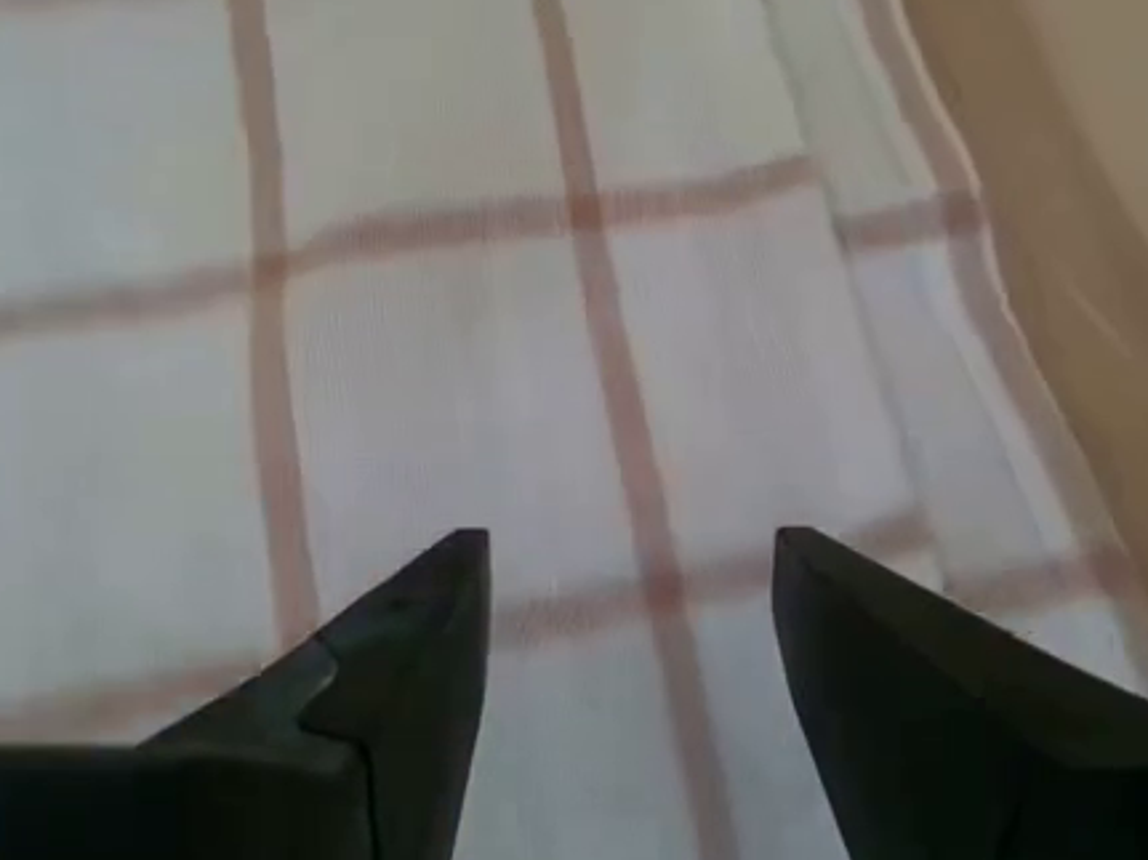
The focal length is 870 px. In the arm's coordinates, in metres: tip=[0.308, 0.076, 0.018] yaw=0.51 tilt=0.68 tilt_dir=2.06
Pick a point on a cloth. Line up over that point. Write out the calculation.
Cloth: at (254, 267)
Where the gripper would land: (619, 613)
Error right in the picture ≈ -0.064 m
Error up in the picture ≈ 0.059 m
Picture right, in the arm's axes = (cos(yaw), sin(yaw)) = (cos(0.51), sin(0.51)) = (0.873, 0.488)
Picture up, in the arm's axes = (-sin(yaw), cos(yaw)) = (-0.488, 0.873)
Move = error right * picture right + error up * picture up = -0.064 * (0.873, 0.488) + 0.059 * (-0.488, 0.873) = (-0.085, 0.020) m
Target = tip + move = (0.308, 0.076) + (-0.085, 0.020) = (0.223, 0.096) m
Length of the move = sqrt((-0.085)^2 + 0.020^2) = 0.087 m
Lined up before moving (within 0.02 m)? 0.087 >= 0.02, so no
